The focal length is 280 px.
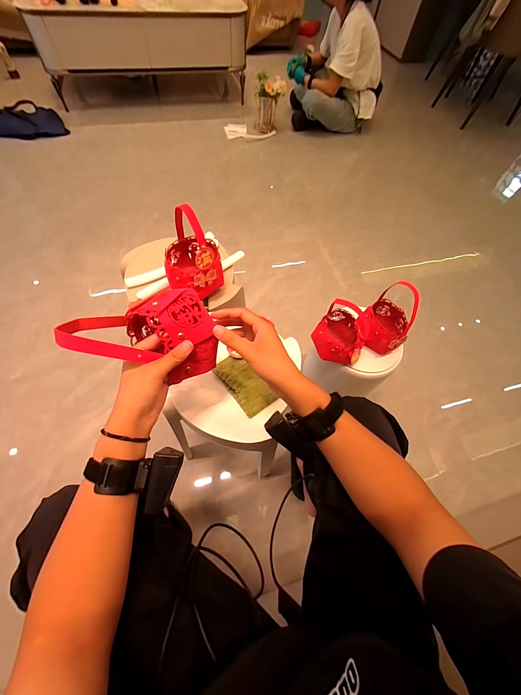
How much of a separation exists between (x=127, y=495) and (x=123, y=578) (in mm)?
83

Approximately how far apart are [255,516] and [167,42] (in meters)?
2.570

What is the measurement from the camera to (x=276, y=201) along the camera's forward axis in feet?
4.880

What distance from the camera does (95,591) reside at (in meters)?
0.262

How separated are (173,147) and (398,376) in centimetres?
178.8

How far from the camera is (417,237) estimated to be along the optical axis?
4.735ft

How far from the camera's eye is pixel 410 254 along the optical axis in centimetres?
140.2

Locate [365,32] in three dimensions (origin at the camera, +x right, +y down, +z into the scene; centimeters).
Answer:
(55.4, -166.1, 145.8)

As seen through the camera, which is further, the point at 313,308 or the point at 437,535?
the point at 313,308

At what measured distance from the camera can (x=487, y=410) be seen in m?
1.037

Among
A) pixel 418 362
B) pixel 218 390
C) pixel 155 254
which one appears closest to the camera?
pixel 218 390

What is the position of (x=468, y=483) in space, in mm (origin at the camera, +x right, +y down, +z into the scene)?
(720, 470, 957)

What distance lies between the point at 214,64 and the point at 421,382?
2.253m

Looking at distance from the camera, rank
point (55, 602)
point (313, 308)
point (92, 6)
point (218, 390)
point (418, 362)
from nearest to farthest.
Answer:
point (55, 602) → point (218, 390) → point (418, 362) → point (313, 308) → point (92, 6)

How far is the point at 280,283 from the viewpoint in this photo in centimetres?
122.8

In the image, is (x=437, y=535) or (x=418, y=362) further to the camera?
(x=418, y=362)

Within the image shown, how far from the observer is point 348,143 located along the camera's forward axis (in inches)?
77.56

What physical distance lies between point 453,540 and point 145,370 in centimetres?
37.5

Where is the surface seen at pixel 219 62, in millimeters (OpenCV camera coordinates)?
(-262, -1820, 1766)

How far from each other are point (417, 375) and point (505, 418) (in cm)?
38.3

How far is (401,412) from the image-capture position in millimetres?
1015

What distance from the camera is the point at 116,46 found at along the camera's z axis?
165.4cm

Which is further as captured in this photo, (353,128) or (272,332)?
(353,128)
